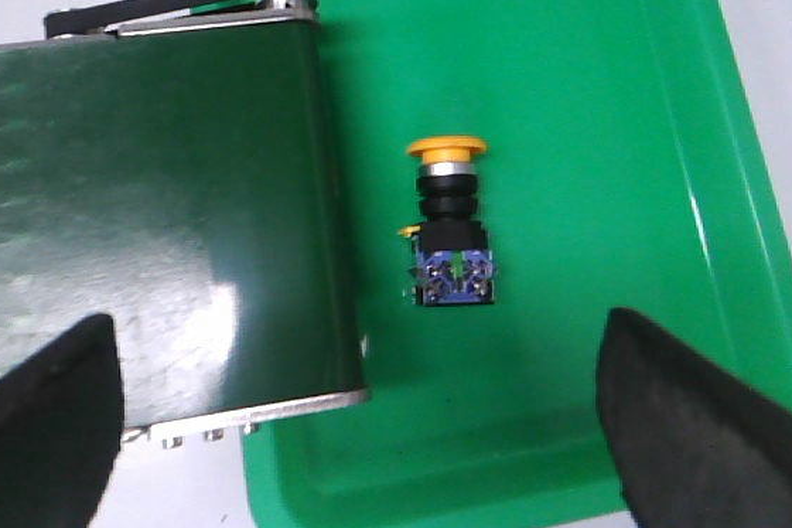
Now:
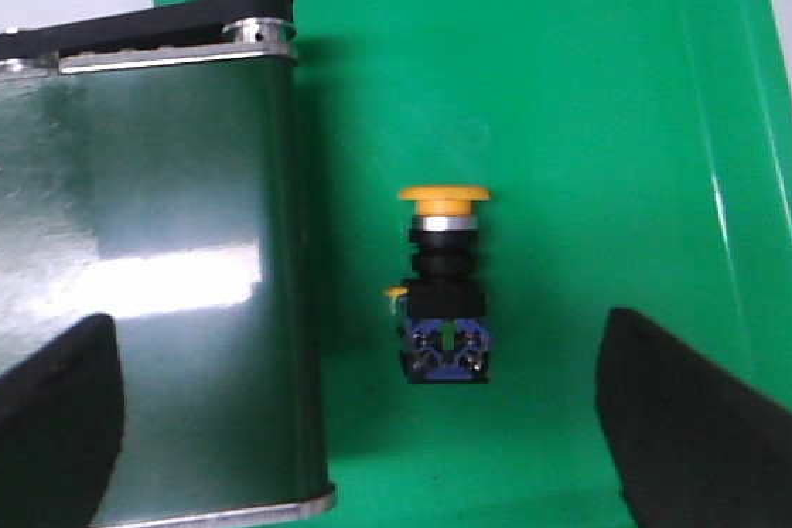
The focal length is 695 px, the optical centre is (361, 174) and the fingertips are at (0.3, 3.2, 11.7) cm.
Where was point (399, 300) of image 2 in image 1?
[412, 239]
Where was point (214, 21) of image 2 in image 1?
out of view
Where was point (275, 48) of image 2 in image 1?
[302, 14]
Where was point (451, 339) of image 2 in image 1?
[460, 268]
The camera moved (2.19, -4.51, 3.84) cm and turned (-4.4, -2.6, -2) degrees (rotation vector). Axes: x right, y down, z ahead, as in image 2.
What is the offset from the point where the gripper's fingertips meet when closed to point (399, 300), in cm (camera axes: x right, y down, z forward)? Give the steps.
Same point in image 1: (412, 239)
Lens distortion: small
Corrected for the turn = (412, 239) rotated by (4.4, 2.6, 2) degrees = (442, 188)
Shift in y = 188 - 300 = -112 px
Pixels from centre = 188 - 174 = 14 px
Depth = (focal length · move down - pixels from centre · move ahead) / shift = (695 · (-4.51) - 14 · 3.84) / (-112) = (-3134.45 - 53.76) / (-112) = -3188.21 / (-112) = 28.5 cm
Right of the camera = (x - centre x) · depth / focal length = (399 - 361) · 28.5 / 695 = 1.6 cm
Down from the camera = (y - centre y) · depth / focal length = (300 - 174) · 28.5 / 695 = 5.2 cm
Offset = (right, down, depth) - fingertips = (1.6, 5.2, 28.5) - (0.3, 3.2, 11.7) = (1.3, 2.0, 16.8) cm
Would closing now pinch that exact spot? no
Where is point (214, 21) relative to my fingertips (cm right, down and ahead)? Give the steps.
Same point in image 1: out of view, so can't triangulate
Depth by eye ≈ 25.2 cm
Right of the camera = (x - centre x) · depth / focal length = (214 - 361) · 25.2 / 695 = -5.3 cm
Down from the camera = (y - centre y) · depth / focal length = (21 - 174) · 25.2 / 695 = -5.5 cm
Offset = (right, down, depth) - fingertips = (-5.3, -5.5, 25.2) - (0.3, 3.2, 11.7) = (-5.6, -8.7, 13.5) cm
Would closing now pinch that exact spot? no
